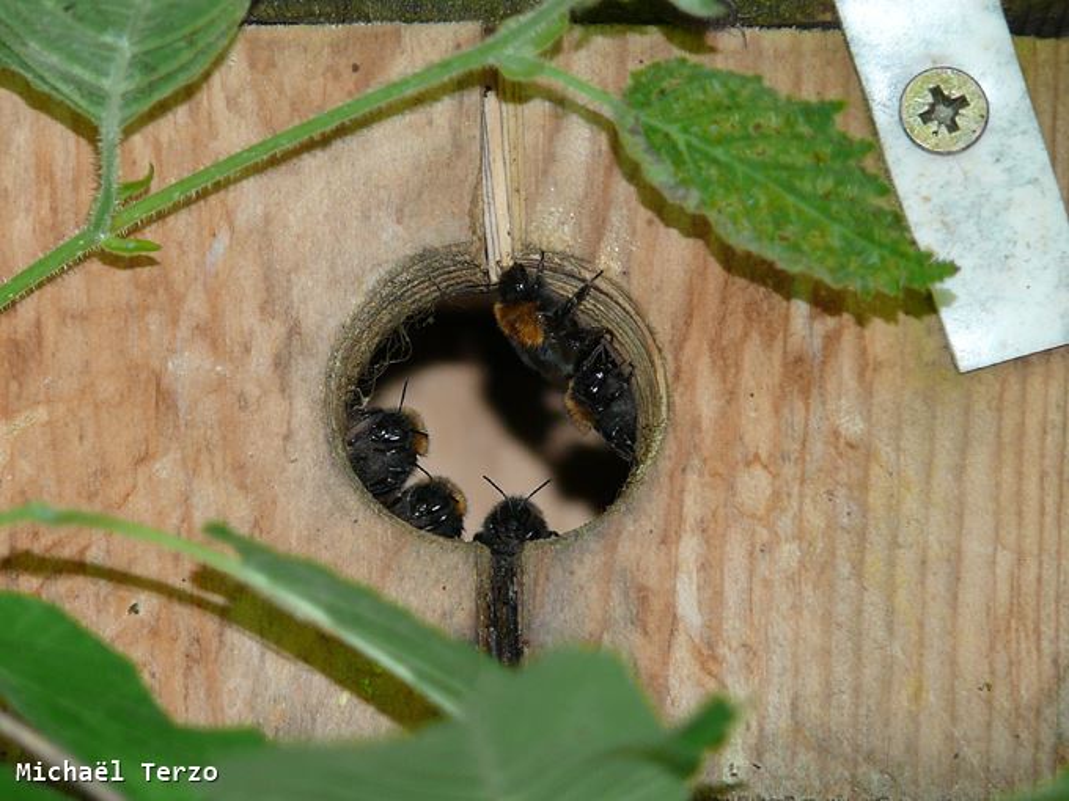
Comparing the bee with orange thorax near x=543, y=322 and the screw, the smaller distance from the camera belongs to the screw.
